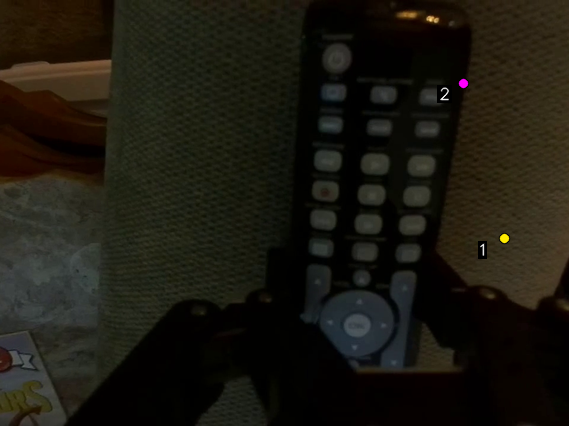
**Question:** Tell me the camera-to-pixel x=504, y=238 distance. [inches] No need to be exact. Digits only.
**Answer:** 7

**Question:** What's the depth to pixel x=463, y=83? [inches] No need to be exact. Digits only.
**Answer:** 5

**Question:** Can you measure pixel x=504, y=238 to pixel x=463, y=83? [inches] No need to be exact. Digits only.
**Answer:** 3

